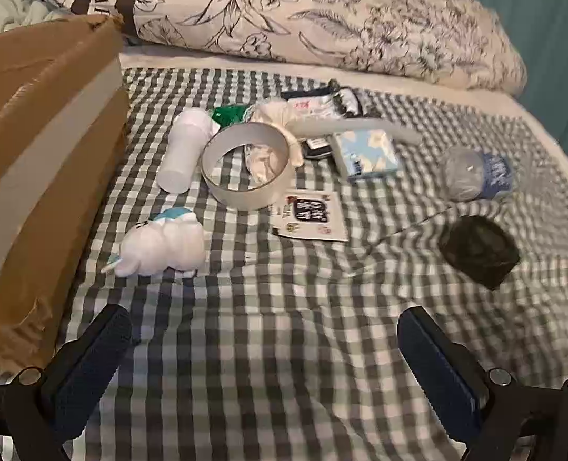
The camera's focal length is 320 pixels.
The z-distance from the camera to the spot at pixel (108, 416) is 148 mm.
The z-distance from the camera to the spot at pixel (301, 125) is 306 mm.
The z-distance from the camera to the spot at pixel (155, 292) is 216 mm.
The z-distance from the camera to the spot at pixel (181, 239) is 206 mm.
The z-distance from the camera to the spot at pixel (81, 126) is 182 mm.
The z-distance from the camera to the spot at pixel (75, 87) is 165 mm.
